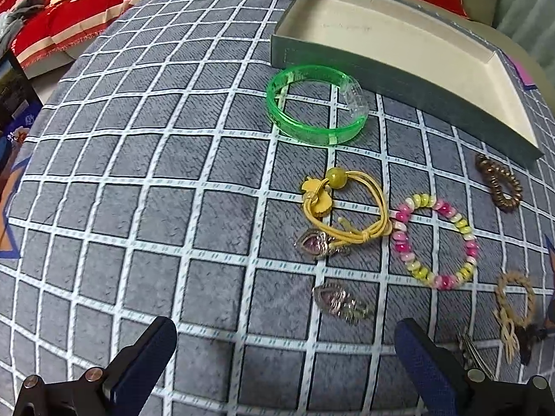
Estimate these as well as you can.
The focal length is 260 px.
From the camera's view, to reach the silver hair clip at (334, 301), which way must the grey checked cloth at (157, 198) travel horizontally?
=> right
Image-space vertical direction needed to move the silver hair clip onto the grey checked cloth at (157, 198): up or down?
=> up
if the fingers only open to 3 centimetres, is the silver hair clip narrow enough for them?
=> yes
